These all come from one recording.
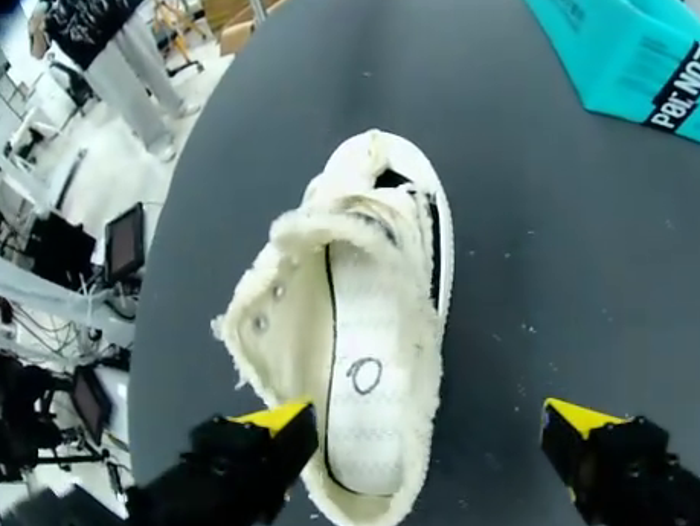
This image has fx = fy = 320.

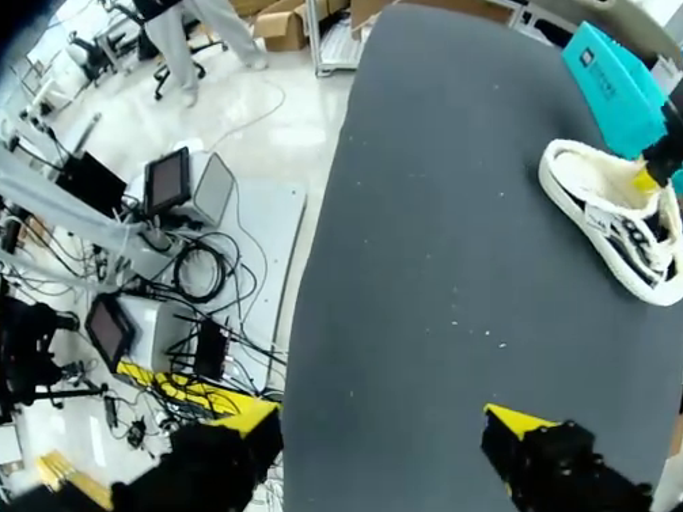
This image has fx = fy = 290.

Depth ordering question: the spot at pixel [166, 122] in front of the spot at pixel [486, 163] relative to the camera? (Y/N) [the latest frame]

N

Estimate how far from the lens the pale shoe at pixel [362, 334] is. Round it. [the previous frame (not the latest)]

Around 8 inches.

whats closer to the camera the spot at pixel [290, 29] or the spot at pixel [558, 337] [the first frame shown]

I'd say the spot at pixel [558, 337].

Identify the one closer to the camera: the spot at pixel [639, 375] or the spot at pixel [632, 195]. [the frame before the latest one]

Going with the spot at pixel [639, 375].

